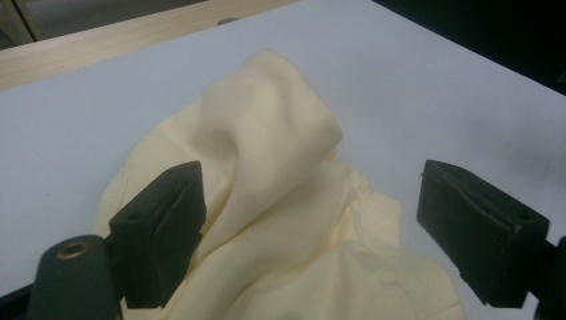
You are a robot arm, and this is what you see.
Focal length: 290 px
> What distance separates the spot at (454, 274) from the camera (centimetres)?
22.0 centimetres from the camera.
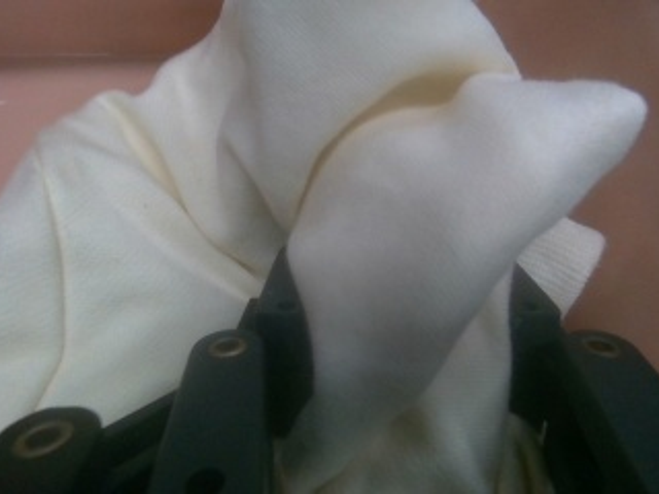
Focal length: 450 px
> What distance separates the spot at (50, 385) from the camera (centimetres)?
9.1 centimetres from the camera.
